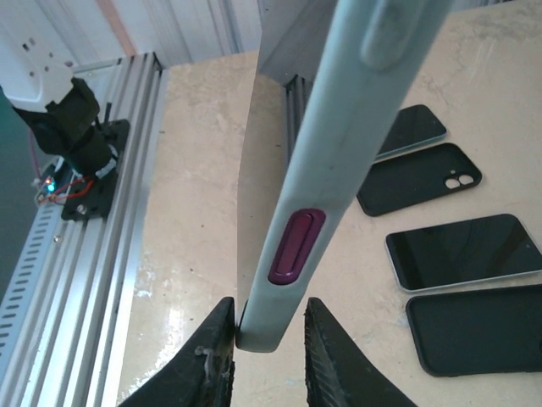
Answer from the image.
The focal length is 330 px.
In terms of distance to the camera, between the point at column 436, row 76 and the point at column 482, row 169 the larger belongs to the point at column 436, row 76.
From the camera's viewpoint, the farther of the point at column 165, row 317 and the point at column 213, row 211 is the point at column 213, row 211.
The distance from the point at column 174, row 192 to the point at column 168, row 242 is 8.1 cm.
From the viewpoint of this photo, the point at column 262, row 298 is 8.3 cm away.
